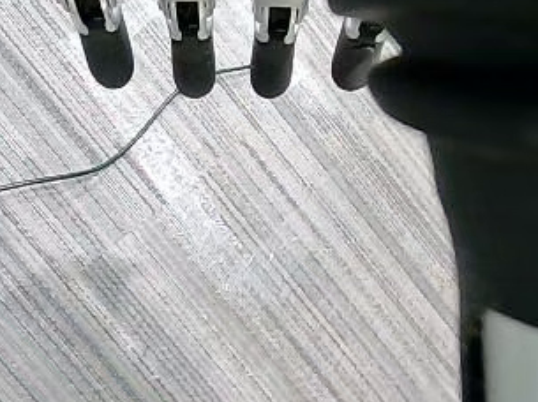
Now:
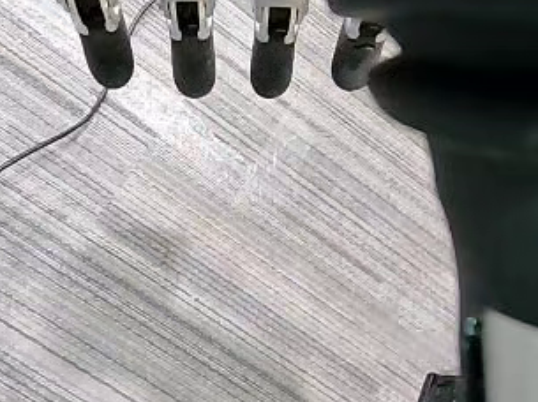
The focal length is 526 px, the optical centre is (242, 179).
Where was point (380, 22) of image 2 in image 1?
on the gripper
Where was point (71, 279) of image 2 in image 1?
[39, 325]
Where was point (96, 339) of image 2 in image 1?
[44, 396]
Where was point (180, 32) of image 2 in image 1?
on the gripper
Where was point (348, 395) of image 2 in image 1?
out of view
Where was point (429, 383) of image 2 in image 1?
out of view
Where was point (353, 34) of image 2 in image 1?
on the gripper
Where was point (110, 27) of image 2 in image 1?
on the gripper
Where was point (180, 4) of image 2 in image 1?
on the gripper
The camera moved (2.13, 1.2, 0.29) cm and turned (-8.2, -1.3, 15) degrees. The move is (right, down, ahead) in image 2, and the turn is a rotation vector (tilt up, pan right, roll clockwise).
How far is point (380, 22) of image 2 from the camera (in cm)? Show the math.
In image 1: it moves with the camera, so can't triangulate
Depth ≈ 6.5 cm
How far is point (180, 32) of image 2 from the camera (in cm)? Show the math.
In image 1: it moves with the camera, so can't triangulate
Depth ≈ 17.7 cm
